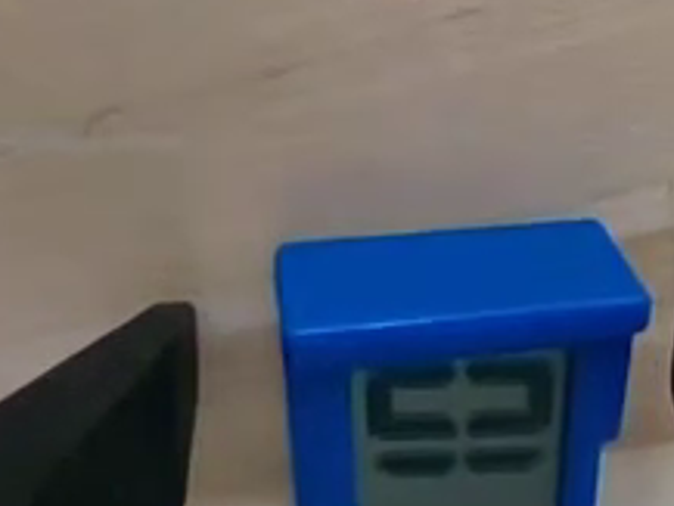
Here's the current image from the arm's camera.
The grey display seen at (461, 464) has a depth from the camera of 4.1 inches.
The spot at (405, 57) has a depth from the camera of 3.9 inches.
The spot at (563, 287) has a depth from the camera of 3.8 inches.
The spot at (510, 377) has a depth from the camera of 3.9 inches.
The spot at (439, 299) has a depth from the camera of 3.8 inches.
